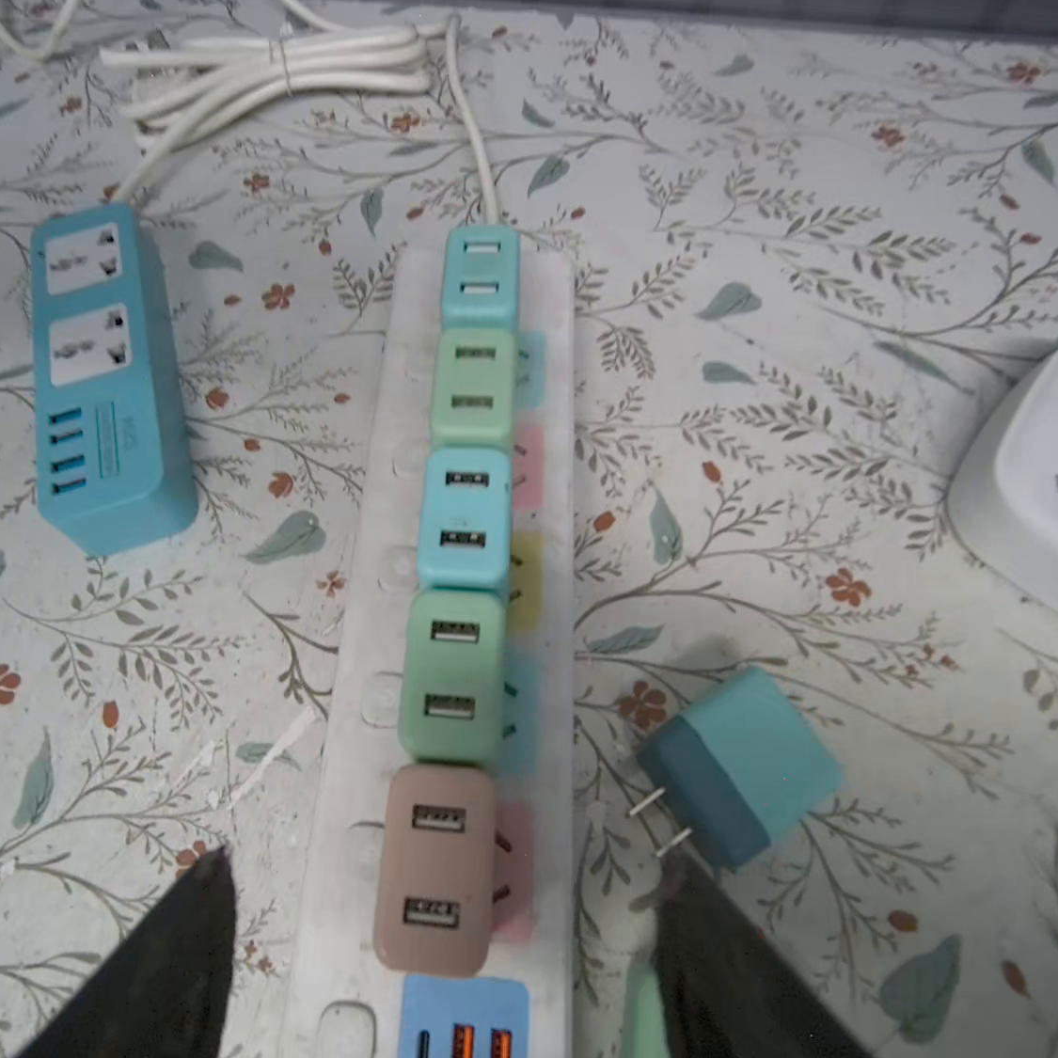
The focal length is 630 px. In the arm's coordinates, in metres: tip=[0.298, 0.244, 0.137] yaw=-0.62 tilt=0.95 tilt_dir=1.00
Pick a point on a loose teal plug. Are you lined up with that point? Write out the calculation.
Loose teal plug: pixel (744, 766)
Spot straight below the gripper: (455, 882)
Offset right in the image ≈ 0.086 m
Offset up in the image ≈ 0.028 m
Image right, in the arm's axes = (cos(yaw), sin(yaw)) = (cos(-0.62), sin(-0.62)) = (0.814, -0.581)
Image up, in the arm's axes = (-sin(yaw), cos(yaw)) = (0.581, 0.814)
Move = offset right · image right + offset up · image up = 0.086 · (0.814, -0.581) + 0.028 · (0.581, 0.814) = (0.086, -0.027) m
Target = tip + move = (0.298, 0.244) + (0.086, -0.027) = (0.384, 0.217) m
Distance to move = √(0.086² + (-0.027)²) = 0.090 m
Lined up (within 0.02 m)? 0.090 ≥ 0.02, so no
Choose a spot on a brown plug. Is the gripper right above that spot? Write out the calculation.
Brown plug: pixel (443, 919)
Spot straight below the gripper: (455, 882)
Offset right in the image ≈ -0.003 m
Offset up in the image ≈ -0.007 m
Image right, in the arm's axes = (cos(yaw), sin(yaw)) = (cos(-0.62), sin(-0.62)) = (0.814, -0.581)
Image up, in the arm's axes = (-sin(yaw), cos(yaw)) = (0.581, 0.814)
Move = offset right · image right + offset up · image up = -0.003 · (0.814, -0.581) + (-0.007) · (0.581, 0.814) = (-0.007, -0.004) m
Target = tip + move = (0.298, 0.244) + (-0.007, -0.004) = (0.291, 0.240) m
Distance to move = √((-0.007)² + (-0.004)²) = 0.008 m
Lined up (within 0.02 m)? 0.008 < 0.02, so yes
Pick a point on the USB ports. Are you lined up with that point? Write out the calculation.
USB ports: pixel (462, 1050)
Spot straight below the gripper: (455, 882)
Offset right in the image ≈ -0.001 m
Offset up in the image ≈ -0.038 m
Image right, in the arm's axes = (cos(yaw), sin(yaw)) = (cos(-0.62), sin(-0.62)) = (0.814, -0.581)
Image up, in the arm's axes = (-sin(yaw), cos(yaw)) = (0.581, 0.814)
Move = offset right · image right + offset up · image up = -0.001 · (0.814, -0.581) + (-0.038) · (0.581, 0.814) = (-0.023, -0.030) m
Target = tip + move = (0.298, 0.244) + (-0.023, -0.030) = (0.275, 0.214) m
Distance to move = √((-0.023)² + (-0.030)²) = 0.038 m
Lined up (within 0.02 m)? 0.038 ≥ 0.02, so no
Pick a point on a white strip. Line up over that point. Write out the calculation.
White strip: pixel (358, 719)
Spot straight below the gripper: (455, 882)
Offset right in the image ≈ -0.033 m
Offset up in the image ≈ 0.043 m
Image right, in the arm's axes = (cos(yaw), sin(yaw)) = (cos(-0.62), sin(-0.62)) = (0.814, -0.581)
Image up, in the arm's axes = (-sin(yaw), cos(yaw)) = (0.581, 0.814)
Move = offset right · image right + offset up · image up = -0.033 · (0.814, -0.581) + 0.043 · (0.581, 0.814) = (-0.002, 0.054) m
Target = tip + move = (0.298, 0.244) + (-0.002, 0.054) = (0.296, 0.298) m
Distance to move = √((-0.002)² + 0.054²) = 0.054 m
Already lined up (within 0.02 m)? 0.054 ≥ 0.02, so no
